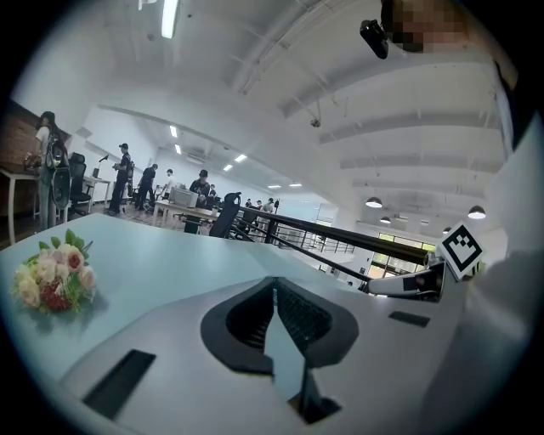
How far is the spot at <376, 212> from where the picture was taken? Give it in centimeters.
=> 537.0 centimeters
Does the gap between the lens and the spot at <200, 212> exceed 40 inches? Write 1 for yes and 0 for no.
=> 1
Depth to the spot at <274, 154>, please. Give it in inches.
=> 114.3 inches
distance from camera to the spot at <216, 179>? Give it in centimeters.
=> 531.8 centimeters
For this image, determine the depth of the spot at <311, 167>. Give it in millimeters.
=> 3656 millimeters
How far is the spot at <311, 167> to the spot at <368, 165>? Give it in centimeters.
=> 203.4 centimeters
